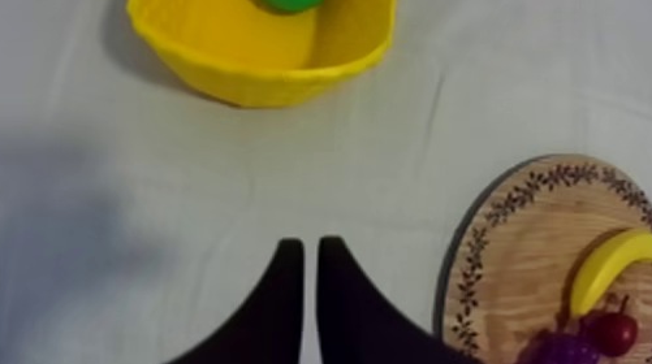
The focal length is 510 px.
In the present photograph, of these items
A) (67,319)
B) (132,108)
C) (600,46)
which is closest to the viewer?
(67,319)

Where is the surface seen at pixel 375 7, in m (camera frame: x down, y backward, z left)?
(-0.138, -0.380, -0.040)

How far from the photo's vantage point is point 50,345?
37.4cm

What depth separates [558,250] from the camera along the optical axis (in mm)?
494

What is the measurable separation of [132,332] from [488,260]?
0.334 metres

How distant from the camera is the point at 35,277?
1.256ft

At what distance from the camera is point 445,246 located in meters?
0.467

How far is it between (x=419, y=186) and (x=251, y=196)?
15.7 centimetres

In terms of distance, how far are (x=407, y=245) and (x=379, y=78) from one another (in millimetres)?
162

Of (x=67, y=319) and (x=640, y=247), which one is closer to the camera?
(x=67, y=319)

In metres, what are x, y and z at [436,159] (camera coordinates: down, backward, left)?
(-0.022, -0.481, -0.107)

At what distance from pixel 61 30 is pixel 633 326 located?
65.7 cm

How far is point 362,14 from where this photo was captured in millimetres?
399

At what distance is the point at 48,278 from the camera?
0.385 m

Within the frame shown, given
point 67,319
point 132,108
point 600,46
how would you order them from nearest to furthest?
point 67,319 → point 132,108 → point 600,46

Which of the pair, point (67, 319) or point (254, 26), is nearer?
point (67, 319)

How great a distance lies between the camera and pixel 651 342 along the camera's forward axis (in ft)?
1.615

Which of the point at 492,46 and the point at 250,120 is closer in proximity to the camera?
the point at 250,120

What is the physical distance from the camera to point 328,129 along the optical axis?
0.464 m

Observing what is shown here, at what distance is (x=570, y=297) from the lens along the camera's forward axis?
0.480 metres

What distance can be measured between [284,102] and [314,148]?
2.63 inches

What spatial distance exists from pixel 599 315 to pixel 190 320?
1.385 feet

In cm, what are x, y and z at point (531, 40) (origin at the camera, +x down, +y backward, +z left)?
(-16.2, -53.4, -24.0)
